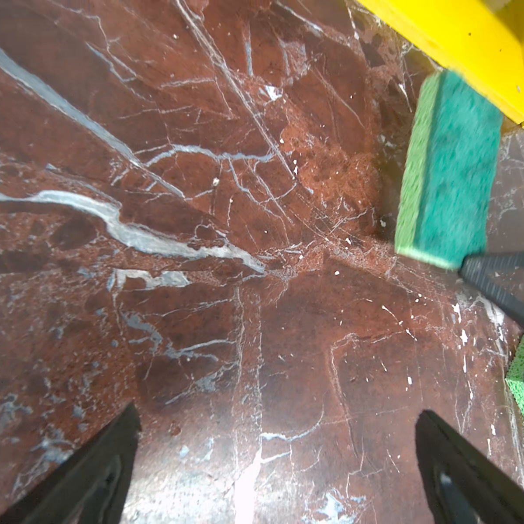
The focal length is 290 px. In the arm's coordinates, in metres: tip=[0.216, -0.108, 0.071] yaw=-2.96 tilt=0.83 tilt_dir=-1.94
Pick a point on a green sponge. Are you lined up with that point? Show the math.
Green sponge: pixel (456, 133)
Where the gripper would land, going straight down: (208, 394)
Offset right in the picture ≈ 0.147 m
Offset up in the picture ≈ 0.151 m
Picture right, in the arm's axes = (cos(yaw), sin(yaw)) = (cos(-2.96), sin(-2.96)) = (-0.984, -0.181)
Picture up, in the arm's axes = (-sin(yaw), cos(yaw)) = (0.181, -0.984)
Move = offset right × picture right + offset up × picture up = 0.147 × (-0.984, -0.181) + 0.151 × (0.181, -0.984) = (-0.117, -0.175) m
Target = tip + move = (0.216, -0.108) + (-0.117, -0.175) = (0.099, -0.283) m
Distance to move = √((-0.117)² + (-0.175)²) = 0.211 m
Lined up (within 0.02 m)? 0.211 ≥ 0.02, so no
